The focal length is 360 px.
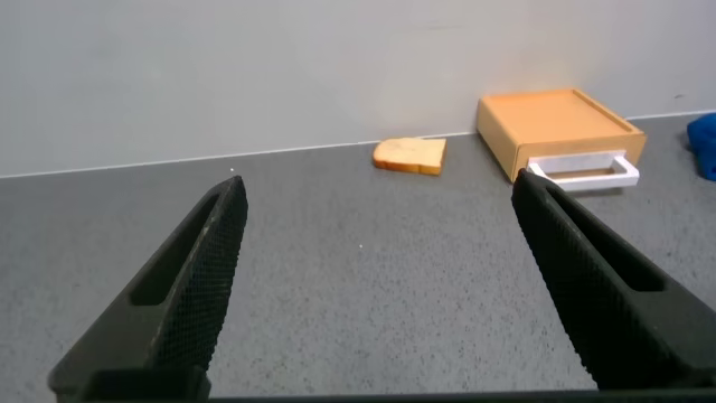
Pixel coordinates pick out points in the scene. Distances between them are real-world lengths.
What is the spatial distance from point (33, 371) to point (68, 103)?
550mm

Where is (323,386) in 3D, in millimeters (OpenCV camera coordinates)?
(-28, 189, 366)

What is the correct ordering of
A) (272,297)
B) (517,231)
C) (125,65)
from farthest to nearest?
(125,65) → (517,231) → (272,297)

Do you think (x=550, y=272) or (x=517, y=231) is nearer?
(x=550, y=272)

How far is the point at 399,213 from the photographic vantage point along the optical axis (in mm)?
579

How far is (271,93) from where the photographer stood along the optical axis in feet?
2.376

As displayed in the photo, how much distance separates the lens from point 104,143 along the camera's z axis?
78.1 centimetres

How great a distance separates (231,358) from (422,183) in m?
0.410

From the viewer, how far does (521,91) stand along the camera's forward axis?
725 millimetres

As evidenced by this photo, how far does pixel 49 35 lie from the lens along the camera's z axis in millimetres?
662

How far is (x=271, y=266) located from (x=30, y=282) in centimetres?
36.7

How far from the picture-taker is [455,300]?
0.433 m

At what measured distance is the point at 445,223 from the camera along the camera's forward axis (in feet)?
1.796

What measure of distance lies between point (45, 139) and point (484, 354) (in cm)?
94.4

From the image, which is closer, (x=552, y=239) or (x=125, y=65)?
(x=552, y=239)

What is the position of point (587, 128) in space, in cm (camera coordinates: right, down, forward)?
(38.9, -11.8, 58.8)

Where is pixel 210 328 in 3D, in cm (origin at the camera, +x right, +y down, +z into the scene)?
(-3.4, 3.1, 8.6)

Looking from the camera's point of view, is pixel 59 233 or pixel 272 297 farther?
pixel 59 233

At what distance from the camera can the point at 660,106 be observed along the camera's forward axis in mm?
743

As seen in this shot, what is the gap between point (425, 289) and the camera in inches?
17.80

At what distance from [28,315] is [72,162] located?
17.64 inches

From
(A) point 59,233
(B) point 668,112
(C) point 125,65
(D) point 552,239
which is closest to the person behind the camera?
(D) point 552,239

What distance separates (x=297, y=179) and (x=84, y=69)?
1.533 ft
